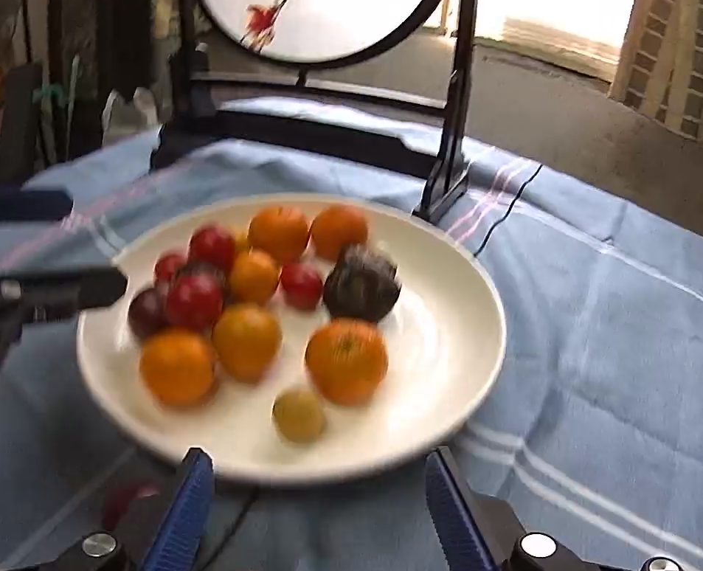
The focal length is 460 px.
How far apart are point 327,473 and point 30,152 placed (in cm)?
212.5

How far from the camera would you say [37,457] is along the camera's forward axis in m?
0.19

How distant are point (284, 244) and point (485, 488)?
209mm

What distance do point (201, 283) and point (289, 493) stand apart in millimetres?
115

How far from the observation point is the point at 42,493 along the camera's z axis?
0.17 meters

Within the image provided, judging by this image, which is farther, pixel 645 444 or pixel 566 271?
pixel 566 271

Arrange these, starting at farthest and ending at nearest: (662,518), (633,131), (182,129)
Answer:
(633,131) → (182,129) → (662,518)

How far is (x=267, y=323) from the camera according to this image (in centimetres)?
23.4

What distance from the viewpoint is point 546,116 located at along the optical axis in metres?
0.95

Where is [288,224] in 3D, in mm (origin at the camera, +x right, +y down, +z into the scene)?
(-45, -44, 321)

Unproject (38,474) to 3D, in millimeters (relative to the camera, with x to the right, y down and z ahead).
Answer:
(-161, 93, 178)

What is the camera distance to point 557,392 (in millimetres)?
259

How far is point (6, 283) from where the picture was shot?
11.0cm

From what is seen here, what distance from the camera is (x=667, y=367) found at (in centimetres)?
28.2

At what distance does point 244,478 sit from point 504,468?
131mm

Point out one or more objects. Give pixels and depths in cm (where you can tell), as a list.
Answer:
- counter [650, 371]: 27.8 cm
- white plate [451, 312]: 29.0 cm
- red fruit [127, 502]

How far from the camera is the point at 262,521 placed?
175 mm

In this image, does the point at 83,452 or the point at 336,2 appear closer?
the point at 83,452
